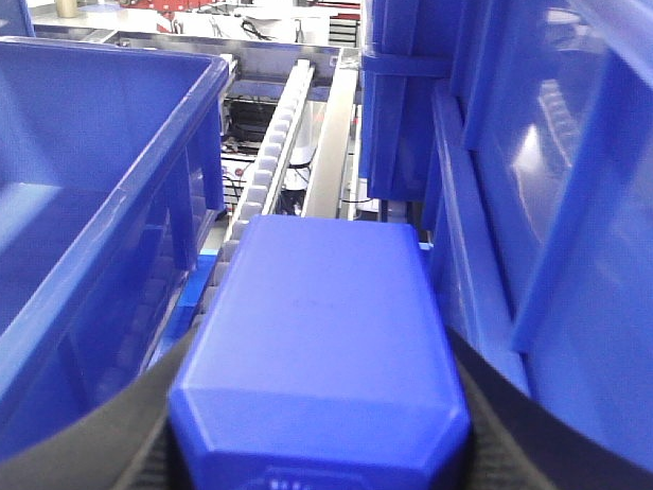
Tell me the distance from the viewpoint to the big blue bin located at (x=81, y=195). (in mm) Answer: About 608 millimeters from the camera.
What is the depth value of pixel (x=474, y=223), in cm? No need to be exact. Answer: Roughly 33 centimeters.
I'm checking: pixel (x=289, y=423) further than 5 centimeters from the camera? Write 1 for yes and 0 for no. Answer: 1
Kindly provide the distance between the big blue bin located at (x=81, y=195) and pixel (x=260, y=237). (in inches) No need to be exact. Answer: They're about 22 inches apart.
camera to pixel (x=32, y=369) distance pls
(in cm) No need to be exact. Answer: 24 centimeters from the camera.
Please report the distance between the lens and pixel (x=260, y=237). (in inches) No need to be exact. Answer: Pixel (x=260, y=237) sits about 5 inches away.
